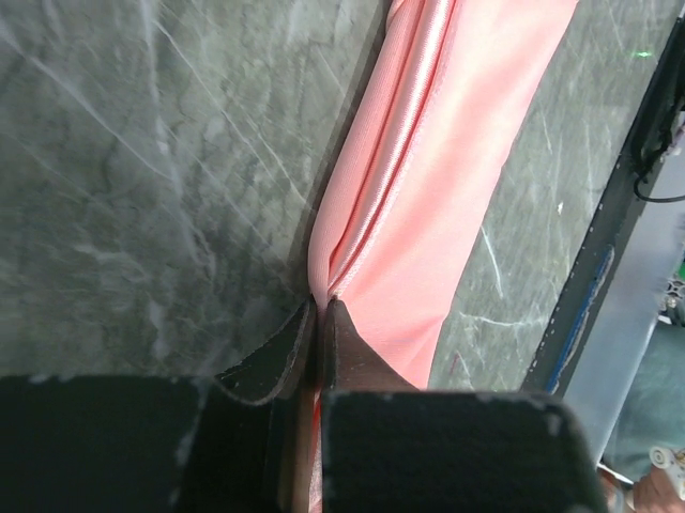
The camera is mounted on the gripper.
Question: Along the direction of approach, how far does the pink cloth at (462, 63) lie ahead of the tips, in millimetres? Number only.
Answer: 81

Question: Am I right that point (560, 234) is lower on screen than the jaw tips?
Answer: no

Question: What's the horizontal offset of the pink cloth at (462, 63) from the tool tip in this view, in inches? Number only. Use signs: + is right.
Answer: 2.1

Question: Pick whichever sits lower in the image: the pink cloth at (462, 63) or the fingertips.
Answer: the fingertips

